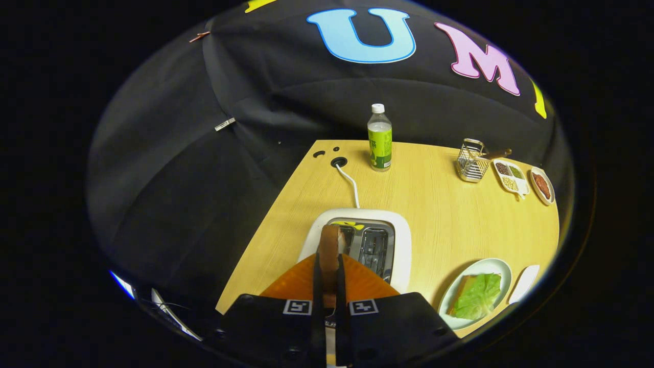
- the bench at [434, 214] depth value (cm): 34.1
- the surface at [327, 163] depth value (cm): 56.5
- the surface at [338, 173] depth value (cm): 51.6
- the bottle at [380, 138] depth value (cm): 39.7
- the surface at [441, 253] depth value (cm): 27.0
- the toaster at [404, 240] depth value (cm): 15.8
